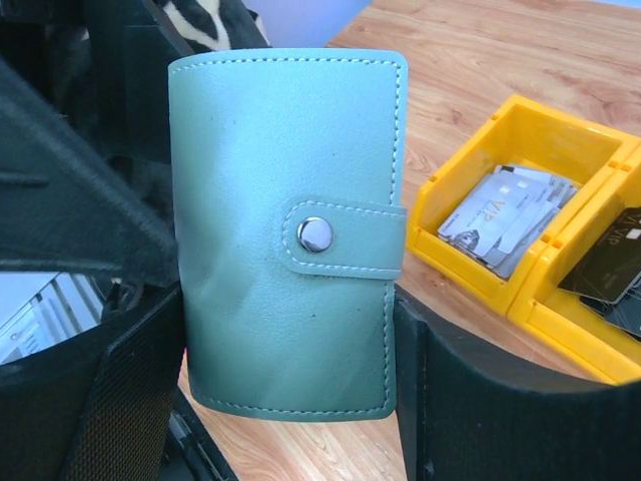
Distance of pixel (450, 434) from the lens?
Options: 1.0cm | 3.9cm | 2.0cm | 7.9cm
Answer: 7.9cm
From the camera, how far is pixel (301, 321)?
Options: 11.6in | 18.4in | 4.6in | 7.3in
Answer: 4.6in
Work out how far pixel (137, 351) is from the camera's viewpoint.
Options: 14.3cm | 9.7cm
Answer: 9.7cm
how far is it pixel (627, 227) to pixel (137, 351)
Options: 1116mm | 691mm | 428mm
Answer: 428mm
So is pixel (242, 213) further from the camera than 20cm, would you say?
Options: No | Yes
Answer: No
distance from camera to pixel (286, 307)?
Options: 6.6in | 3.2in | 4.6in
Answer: 4.6in
